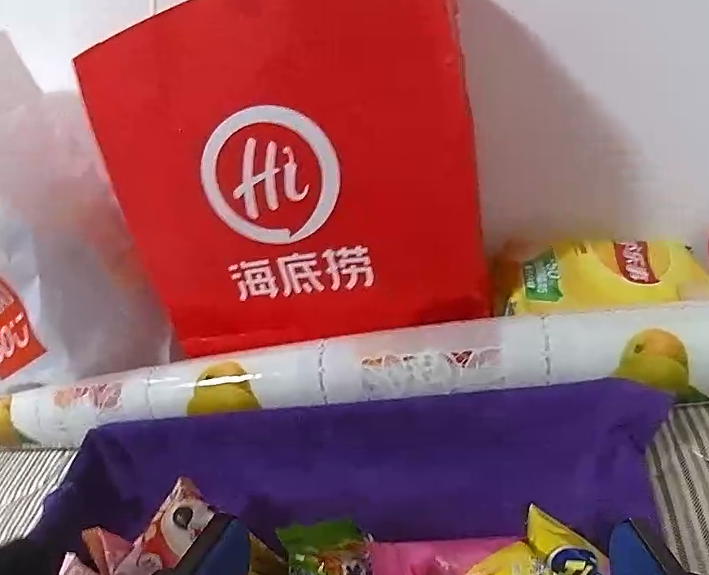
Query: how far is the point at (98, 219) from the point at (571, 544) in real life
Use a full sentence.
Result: A string stretched from the point at (571, 544) to the point at (98, 219) would measure 14.8 inches.
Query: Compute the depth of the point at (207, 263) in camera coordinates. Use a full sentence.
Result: The point at (207, 263) sits 12.7 inches from the camera.
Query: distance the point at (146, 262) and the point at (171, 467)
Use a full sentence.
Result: In the real scene, the point at (146, 262) and the point at (171, 467) are separated by 5.5 inches, point to point.
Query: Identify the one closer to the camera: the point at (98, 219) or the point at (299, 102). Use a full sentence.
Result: Between the point at (98, 219) and the point at (299, 102), the one more in the foreground is the point at (299, 102).
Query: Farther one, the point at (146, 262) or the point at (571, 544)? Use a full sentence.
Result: Of the point at (146, 262) and the point at (571, 544), the one farther from the camera is the point at (146, 262).
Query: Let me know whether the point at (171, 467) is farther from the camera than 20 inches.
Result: no
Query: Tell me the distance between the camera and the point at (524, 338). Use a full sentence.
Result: The point at (524, 338) has a depth from the camera of 10.0 inches.
